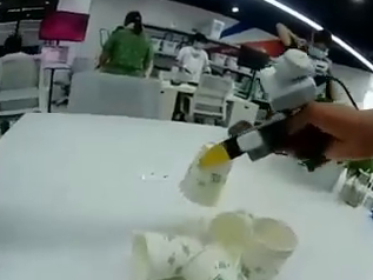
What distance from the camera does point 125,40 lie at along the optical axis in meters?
2.118

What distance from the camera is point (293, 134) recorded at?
1.015 feet

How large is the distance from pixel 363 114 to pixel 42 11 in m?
5.466

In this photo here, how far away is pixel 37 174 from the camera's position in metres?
0.511

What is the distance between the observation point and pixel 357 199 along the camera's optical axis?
0.699 m

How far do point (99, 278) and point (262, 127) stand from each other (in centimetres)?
30.4

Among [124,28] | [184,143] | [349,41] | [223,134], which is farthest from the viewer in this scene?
[349,41]

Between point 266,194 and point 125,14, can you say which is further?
point 125,14

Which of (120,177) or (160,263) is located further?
(120,177)

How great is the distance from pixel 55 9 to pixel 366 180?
492.3cm

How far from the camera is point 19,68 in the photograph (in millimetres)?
1722

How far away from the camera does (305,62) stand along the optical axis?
0.288 metres

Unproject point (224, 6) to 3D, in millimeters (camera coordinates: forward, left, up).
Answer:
(4974, -751, 3046)

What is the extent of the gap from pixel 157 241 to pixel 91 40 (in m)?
4.785

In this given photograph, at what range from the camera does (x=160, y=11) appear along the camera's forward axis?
469.0 centimetres

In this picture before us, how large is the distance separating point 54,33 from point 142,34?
1.026 metres

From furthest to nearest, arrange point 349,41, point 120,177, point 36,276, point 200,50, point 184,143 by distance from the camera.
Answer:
point 349,41 → point 200,50 → point 184,143 → point 120,177 → point 36,276

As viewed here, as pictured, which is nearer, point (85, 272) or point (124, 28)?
point (85, 272)

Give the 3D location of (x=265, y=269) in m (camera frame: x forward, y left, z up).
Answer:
(0.288, -0.105, -0.172)

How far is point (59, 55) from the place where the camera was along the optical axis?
8.035 ft

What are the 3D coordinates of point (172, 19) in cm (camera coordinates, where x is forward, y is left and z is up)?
(484.7, 34.3, 258.4)

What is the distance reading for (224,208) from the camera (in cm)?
53.5

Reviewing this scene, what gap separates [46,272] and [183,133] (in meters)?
0.836
